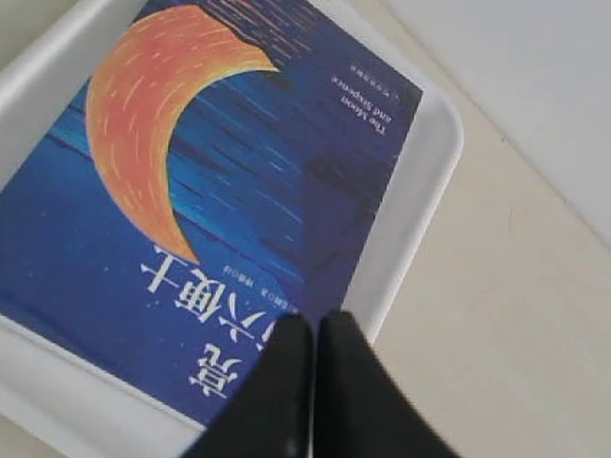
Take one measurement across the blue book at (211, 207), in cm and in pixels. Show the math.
Real span ~ 14.7 cm
Opposite edges: (72, 100), (339, 305)
Span in the image = sqrt((339 - 72)**2 + (305 - 100)**2) = 337 px
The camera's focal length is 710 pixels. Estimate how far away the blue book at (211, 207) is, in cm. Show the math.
Distance = focal length * real span / span in the image = 710 * 14.7 / 337 = 31.0 cm
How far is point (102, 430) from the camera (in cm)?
26.7
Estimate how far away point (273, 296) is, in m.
0.31
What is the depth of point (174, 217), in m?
0.30
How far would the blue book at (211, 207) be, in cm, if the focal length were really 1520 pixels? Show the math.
Distance = focal length * real span / span in the image = 1520 * 14.7 / 337 = 66.3 cm
